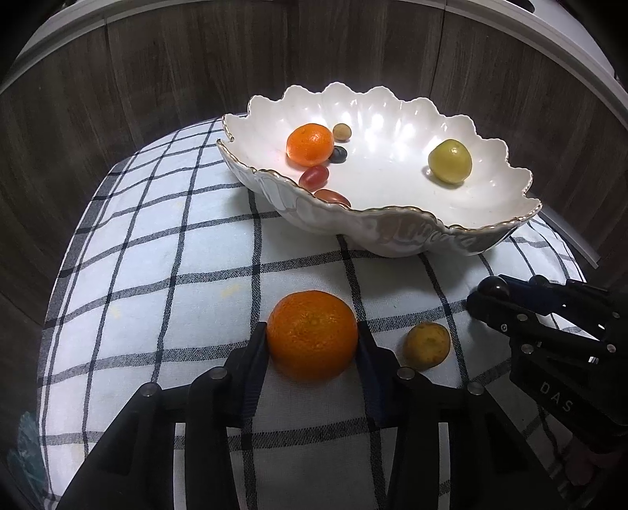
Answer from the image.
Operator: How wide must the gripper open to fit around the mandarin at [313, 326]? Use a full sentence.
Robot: From the image, the width of the mandarin at [313, 326] is estimated at 4.0 cm.
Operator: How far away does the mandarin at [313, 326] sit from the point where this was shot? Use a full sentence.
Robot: The z-distance from the camera to the mandarin at [313, 326] is 9.7 cm.
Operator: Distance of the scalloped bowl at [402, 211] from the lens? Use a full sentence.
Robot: The distance from the camera to the scalloped bowl at [402, 211] comes out to 8.9 cm.
